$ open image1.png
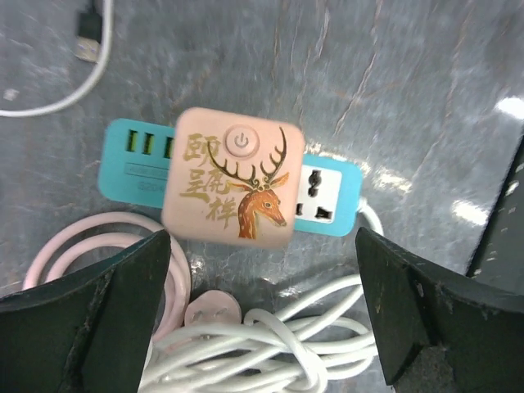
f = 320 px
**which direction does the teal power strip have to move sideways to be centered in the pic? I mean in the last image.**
Right.

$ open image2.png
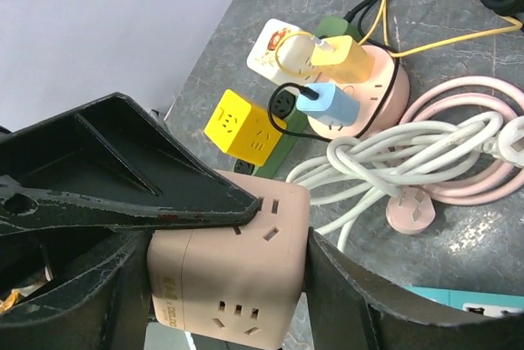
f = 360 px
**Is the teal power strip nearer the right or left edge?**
Right.

